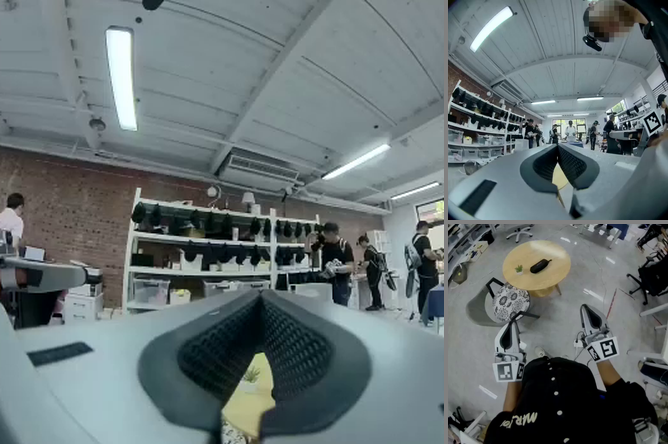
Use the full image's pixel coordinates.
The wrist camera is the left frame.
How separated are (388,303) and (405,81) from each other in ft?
16.21

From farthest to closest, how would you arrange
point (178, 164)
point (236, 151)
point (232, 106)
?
1. point (178, 164)
2. point (236, 151)
3. point (232, 106)

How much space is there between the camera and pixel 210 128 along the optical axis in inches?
101.05

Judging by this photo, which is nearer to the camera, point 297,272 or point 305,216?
point 297,272

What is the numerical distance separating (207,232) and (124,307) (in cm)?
143.1

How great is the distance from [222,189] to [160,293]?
83.61 inches

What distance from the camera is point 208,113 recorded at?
2.27 meters

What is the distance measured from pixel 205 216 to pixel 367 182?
391.2 centimetres

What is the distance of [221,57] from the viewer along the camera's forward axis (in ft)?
4.77

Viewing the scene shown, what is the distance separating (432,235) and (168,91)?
23.993ft

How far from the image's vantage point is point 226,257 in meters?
2.68

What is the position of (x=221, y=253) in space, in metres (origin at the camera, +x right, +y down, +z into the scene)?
(-0.013, 0.432, 2.700)

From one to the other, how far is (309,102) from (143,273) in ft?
10.18

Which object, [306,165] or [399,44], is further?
[306,165]

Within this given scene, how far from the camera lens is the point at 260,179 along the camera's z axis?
11.114ft

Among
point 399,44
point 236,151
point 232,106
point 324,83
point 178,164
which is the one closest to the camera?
point 399,44

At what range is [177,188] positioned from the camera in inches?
134.25

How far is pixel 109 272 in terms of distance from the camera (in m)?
2.83

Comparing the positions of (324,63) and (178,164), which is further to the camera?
(178,164)

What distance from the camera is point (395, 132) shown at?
181.6 centimetres

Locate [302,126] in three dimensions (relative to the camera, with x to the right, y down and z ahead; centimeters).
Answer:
(107.7, -131.7, 226.2)

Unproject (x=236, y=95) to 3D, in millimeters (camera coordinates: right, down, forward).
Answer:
(119, -1438, 1918)

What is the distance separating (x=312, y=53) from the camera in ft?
4.02
